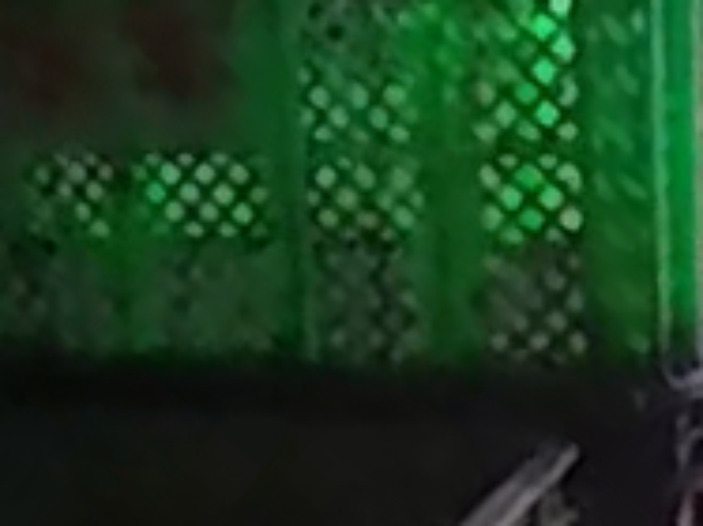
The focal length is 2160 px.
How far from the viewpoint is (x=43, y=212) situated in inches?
49.50

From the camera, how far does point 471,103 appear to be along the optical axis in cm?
112.0

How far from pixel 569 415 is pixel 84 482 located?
29.3cm

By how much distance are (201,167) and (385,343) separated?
151mm

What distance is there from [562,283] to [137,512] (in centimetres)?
29.5

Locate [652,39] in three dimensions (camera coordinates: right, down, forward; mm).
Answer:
(149, -111, 1074)

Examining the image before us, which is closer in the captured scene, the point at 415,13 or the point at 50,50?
the point at 415,13

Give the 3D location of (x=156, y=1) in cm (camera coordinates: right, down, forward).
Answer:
(-10.4, -14.0, 117.3)

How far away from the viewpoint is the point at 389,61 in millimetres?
1135

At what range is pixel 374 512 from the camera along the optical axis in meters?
1.274

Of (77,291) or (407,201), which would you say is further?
(77,291)

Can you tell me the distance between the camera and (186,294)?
1.221m

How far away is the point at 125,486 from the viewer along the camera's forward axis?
1.238 m

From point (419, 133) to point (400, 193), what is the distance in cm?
3.4

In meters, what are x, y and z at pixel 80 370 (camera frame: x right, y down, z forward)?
(-0.152, 0.060, 1.223)

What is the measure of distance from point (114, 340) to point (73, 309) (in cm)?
5.6

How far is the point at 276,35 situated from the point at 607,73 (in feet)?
0.614

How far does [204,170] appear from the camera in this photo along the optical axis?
121.3 cm

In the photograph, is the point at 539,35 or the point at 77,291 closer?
the point at 539,35

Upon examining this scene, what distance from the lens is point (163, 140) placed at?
1.216 meters

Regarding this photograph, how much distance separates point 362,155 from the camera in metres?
1.151
